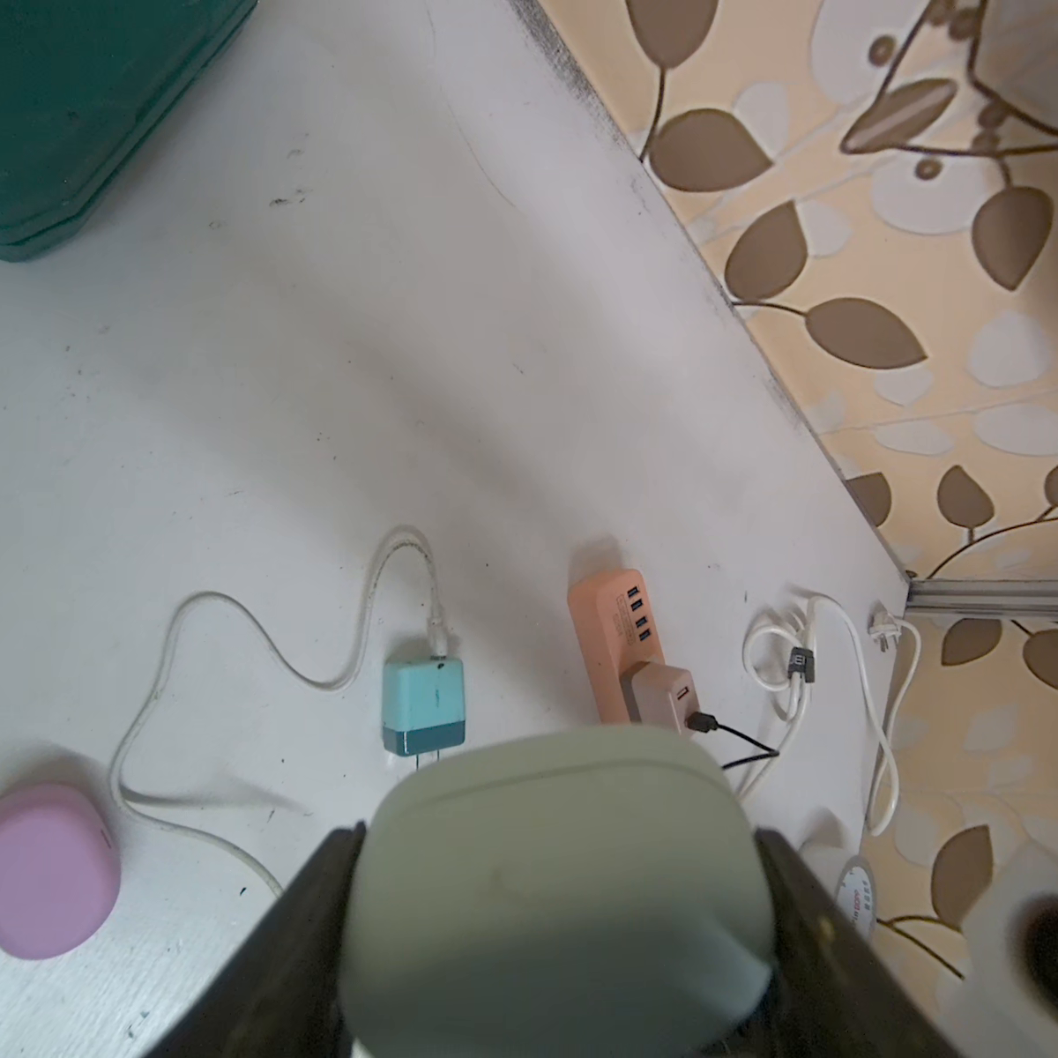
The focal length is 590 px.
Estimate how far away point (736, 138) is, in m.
0.476
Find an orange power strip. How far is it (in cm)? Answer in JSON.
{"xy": [616, 631], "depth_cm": 40.4}
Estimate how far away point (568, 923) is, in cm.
7.3
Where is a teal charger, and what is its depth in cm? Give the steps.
Position in the image: (422, 694)
Edge pixels: (381, 707), (465, 707)
Apparent size = 465 - 381 = 84 px
Physical size: about 4.5 cm
Depth = focal length * physical size / apparent size = 590 * 4.5 / 84 = 31.6 cm
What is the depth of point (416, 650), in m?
0.342
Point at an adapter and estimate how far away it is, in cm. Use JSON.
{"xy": [666, 691], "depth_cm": 37.0}
